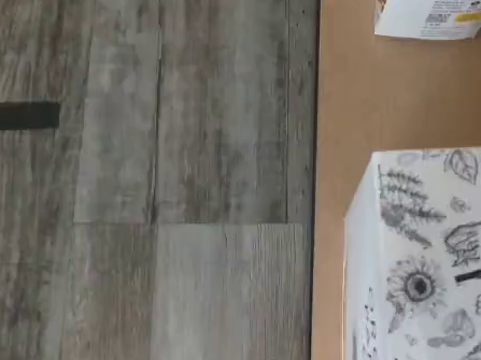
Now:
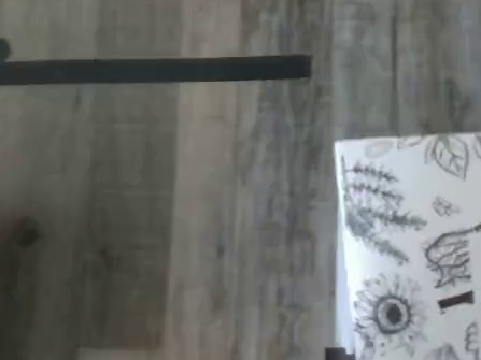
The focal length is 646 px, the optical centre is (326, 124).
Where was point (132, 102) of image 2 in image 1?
out of view
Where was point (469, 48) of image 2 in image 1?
[242, 97]
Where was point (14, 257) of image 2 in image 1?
out of view
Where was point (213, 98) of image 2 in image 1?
out of view
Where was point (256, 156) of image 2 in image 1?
out of view
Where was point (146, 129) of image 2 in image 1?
out of view
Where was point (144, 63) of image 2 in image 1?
out of view
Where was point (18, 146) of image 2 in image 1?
out of view
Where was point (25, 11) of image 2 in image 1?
out of view
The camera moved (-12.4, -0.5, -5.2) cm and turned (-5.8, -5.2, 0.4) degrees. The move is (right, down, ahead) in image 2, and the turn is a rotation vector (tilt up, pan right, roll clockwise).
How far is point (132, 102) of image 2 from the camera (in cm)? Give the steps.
Same point in image 1: out of view, so can't triangulate
Estimated depth ≈ 50.0 cm
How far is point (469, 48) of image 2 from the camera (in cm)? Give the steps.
Same point in image 1: (242, 97)
Lens distortion: small
Corrected for the turn = (242, 97) rotated by (5.8, 5.2, -0.4) degrees = (300, 32)
Shift in x = 300 - 469 = -169 px
Pixels from centre = 300 - 326 = -26 px
Depth = (focal length · move right - pixels from centre · move ahead) / shift = (646 · (-12.4) - (-26) · (-5.2)) / (-169) = (-8010.4 - 135.2) / (-169) = -8145.6 / (-169) = 48.2 cm
